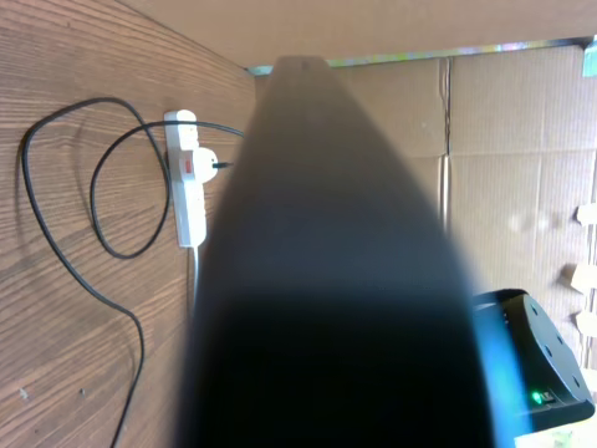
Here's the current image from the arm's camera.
camera depth of the spot at pixel column 212, row 159 - 601 mm
the spot at pixel column 575, row 270 depth value - 921 mm
depth at the spot at pixel column 516, row 381 - 210 mm
the spot at pixel column 20, row 198 z distance from camera - 343 mm
